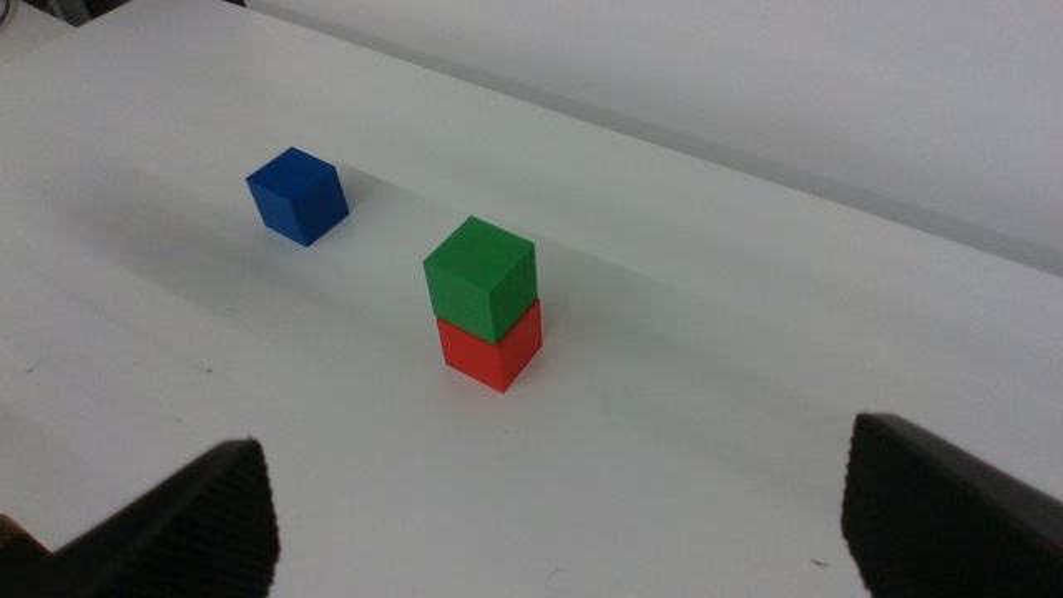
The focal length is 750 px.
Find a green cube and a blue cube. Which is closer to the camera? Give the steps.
Green cube: at (482, 264), depth: about 44.7 cm
Blue cube: at (296, 191), depth: about 58.7 cm
Comparison: 44.7 < 58.7
Closer to the camera: green cube
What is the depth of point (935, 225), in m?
0.669
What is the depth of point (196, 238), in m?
0.620
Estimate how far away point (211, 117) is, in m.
0.734
